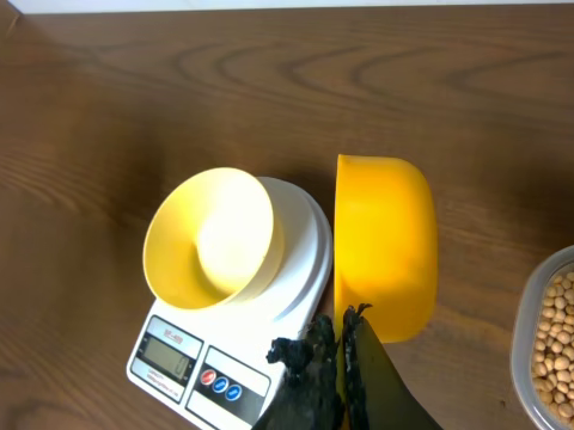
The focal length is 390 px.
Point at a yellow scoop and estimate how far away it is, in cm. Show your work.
Position in the image: (385, 225)
Edge pixels: (335, 248), (437, 250)
Size in the image = sqrt((437 - 335)^2 + (250 - 248)^2) = 102 px
Physical size: about 3.0 cm
Depth = focal length * physical size / size in the image = 390 * 3.0 / 102 = 11.5 cm
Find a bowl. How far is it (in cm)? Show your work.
Position in the image: (213, 250)
Edge pixels: (197, 175), (223, 301)
Size in the image = sqrt((223 - 197)^2 + (301 - 175)^2) = 129 px
Physical size: about 11.0 cm
Depth = focal length * physical size / size in the image = 390 * 11.0 / 129 = 33.3 cm
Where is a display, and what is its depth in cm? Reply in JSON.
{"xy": [172, 362], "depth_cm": 34.2}
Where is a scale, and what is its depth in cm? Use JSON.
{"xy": [196, 364], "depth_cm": 33.3}
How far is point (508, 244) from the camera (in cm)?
31.1
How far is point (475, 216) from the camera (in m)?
0.329
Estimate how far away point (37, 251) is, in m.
0.485
